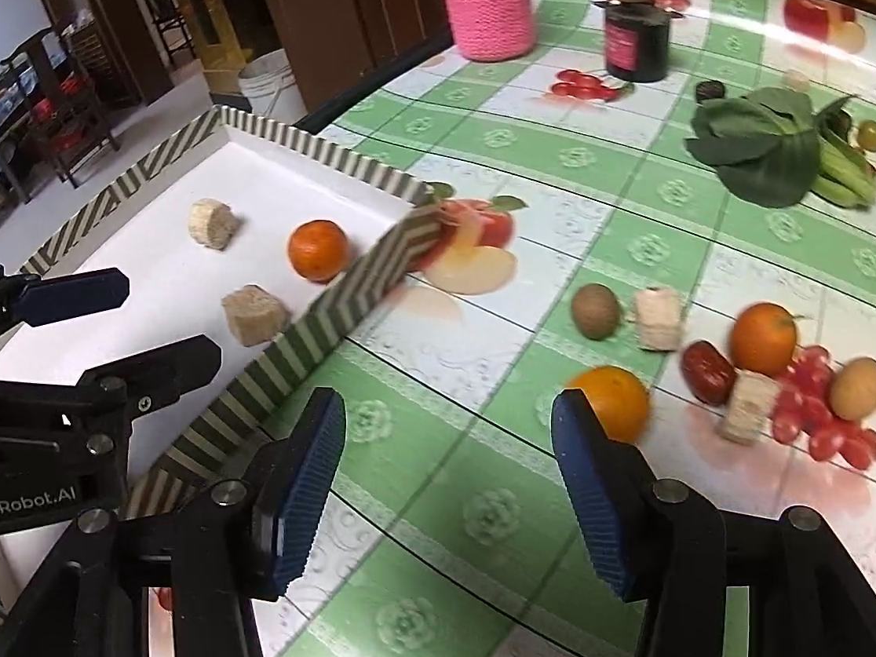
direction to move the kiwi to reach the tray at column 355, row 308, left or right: left
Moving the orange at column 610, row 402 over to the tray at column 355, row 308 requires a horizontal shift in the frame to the left.
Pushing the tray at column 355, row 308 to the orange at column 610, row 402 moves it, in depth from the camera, closer
